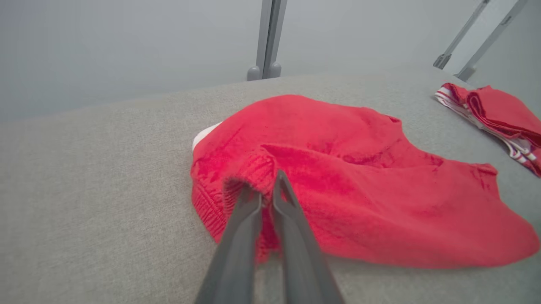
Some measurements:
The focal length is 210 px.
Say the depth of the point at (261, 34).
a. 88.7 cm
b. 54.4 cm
b. 54.4 cm
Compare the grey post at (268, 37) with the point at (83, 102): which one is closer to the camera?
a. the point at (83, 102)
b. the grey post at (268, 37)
a. the point at (83, 102)
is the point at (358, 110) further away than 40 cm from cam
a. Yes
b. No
b. No
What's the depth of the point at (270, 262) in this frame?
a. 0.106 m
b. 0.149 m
b. 0.149 m
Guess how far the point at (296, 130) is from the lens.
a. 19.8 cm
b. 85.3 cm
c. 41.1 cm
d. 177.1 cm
a. 19.8 cm
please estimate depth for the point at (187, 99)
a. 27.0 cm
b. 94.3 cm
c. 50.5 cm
a. 27.0 cm
